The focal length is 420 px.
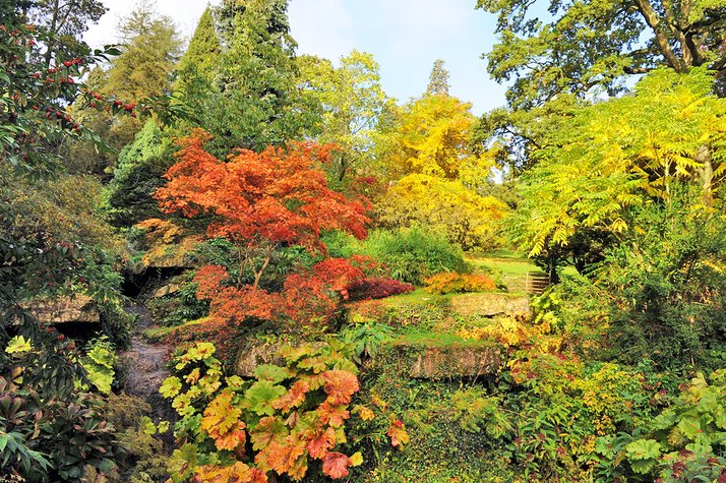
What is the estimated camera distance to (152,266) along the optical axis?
9.42 metres

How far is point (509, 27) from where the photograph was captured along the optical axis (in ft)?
44.5

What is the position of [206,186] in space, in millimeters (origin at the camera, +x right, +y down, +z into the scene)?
(-2414, -849, 6447)

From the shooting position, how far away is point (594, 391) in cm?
529

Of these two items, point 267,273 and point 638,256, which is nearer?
point 638,256

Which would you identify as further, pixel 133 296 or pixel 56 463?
pixel 133 296

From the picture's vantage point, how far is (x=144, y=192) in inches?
467

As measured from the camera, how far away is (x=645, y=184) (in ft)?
23.3

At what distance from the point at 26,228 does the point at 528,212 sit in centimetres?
778

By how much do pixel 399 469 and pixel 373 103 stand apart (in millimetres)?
14030

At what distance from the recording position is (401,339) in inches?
226

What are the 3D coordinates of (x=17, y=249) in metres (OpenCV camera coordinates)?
(-2.05, 0.05, 2.48)

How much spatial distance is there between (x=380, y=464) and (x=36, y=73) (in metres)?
4.94

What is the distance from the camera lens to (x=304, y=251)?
958cm

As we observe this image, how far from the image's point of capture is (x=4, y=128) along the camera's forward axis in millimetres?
1721

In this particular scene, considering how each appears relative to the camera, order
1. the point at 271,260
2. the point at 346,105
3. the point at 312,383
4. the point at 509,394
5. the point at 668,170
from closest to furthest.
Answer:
1. the point at 312,383
2. the point at 509,394
3. the point at 668,170
4. the point at 271,260
5. the point at 346,105

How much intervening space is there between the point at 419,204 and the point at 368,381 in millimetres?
9120

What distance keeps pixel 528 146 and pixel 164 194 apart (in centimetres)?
1104

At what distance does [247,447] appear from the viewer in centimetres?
511

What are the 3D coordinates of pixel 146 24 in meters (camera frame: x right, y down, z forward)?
(-12.02, -12.05, 23.13)

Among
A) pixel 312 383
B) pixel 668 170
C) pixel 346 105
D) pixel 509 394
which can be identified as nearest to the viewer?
pixel 312 383

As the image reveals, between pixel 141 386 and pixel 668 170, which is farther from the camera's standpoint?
pixel 668 170

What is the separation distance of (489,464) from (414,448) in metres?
0.98
